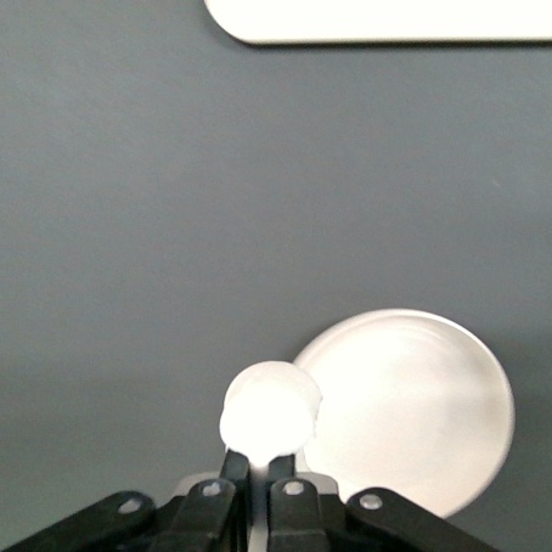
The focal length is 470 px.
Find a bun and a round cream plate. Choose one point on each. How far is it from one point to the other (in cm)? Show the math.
Bun: at (270, 410), depth ≈ 14.1 cm
Round cream plate: at (414, 412), depth ≈ 40.4 cm
Offset across the image ≈ 12.7 cm
Depth offset = 40.4 − 14.1 = 26.3 cm
Total distance = √(offset across the image² + depth offset²) = √(12.7² + 26.3²) = 29.2 cm
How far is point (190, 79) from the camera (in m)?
0.36
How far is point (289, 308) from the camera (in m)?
0.39
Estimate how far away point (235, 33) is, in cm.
34.5
